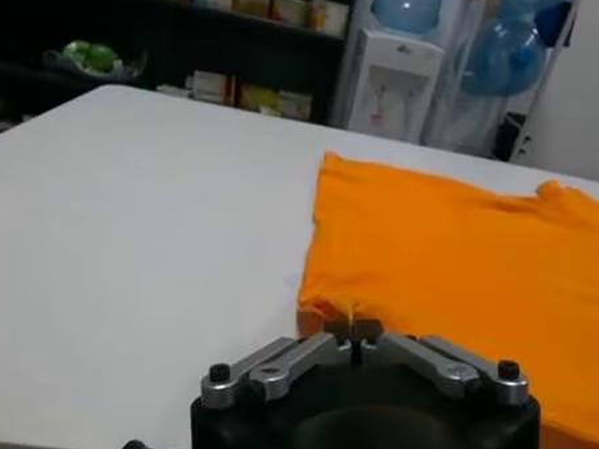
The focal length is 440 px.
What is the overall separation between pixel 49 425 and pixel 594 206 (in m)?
0.684

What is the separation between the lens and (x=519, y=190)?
637mm

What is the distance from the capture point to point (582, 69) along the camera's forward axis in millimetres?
1906

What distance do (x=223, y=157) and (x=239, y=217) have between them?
14.5 cm

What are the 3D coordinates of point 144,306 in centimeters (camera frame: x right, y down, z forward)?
(-10.6, 5.6, 30.6)

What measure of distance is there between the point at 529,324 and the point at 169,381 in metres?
0.283

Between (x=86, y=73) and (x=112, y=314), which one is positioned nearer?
(x=112, y=314)

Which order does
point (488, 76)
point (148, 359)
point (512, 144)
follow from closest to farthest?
point (148, 359) < point (488, 76) < point (512, 144)

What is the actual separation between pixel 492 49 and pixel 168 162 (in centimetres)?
148.1

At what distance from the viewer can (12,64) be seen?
5.952ft

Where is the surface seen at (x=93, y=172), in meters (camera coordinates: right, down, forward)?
(-0.211, -0.054, 0.461)

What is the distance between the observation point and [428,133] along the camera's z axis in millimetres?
2009

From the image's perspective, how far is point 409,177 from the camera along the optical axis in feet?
1.909

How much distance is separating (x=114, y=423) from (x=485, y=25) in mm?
1827

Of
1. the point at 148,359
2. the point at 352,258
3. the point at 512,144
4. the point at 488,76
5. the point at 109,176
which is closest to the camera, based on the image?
the point at 148,359

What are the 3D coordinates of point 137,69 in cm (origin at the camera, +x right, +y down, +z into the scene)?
(-68.8, -65.9, 189.6)

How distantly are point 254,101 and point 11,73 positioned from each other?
0.942m

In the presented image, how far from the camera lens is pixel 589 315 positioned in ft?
1.228

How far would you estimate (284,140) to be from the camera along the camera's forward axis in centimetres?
64.4

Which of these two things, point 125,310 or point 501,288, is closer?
point 125,310

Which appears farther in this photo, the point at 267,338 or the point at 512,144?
the point at 512,144

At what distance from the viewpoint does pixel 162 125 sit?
0.609 m

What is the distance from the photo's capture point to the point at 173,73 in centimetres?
199.1
